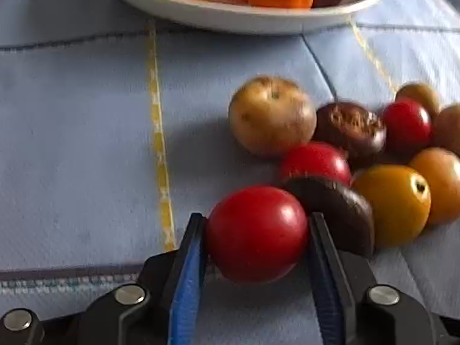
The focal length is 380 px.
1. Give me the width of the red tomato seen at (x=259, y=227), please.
That'd be about 1.2 inches.
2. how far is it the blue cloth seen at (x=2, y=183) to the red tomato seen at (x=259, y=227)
Straight line: 5.3 inches.
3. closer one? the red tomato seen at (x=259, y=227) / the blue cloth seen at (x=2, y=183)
The nearer one is the red tomato.
